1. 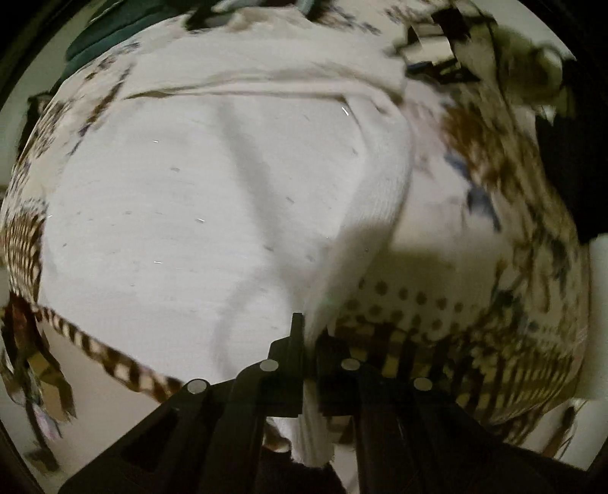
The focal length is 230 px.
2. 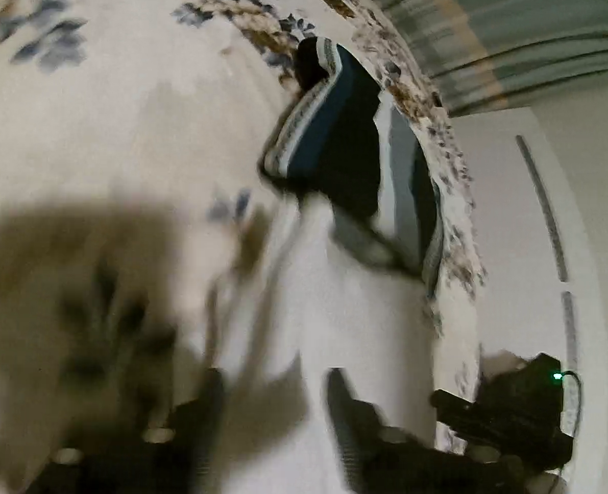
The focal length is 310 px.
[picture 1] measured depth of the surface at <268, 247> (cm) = 17.0
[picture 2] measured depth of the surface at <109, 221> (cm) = 13.0
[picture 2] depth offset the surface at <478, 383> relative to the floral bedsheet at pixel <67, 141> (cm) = 57.7
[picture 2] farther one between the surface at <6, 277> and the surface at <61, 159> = surface at <61, 159>
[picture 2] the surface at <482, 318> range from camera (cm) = 76.3
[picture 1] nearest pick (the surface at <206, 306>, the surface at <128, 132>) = surface at <206, 306>
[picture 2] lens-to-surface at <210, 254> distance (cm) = 17.1
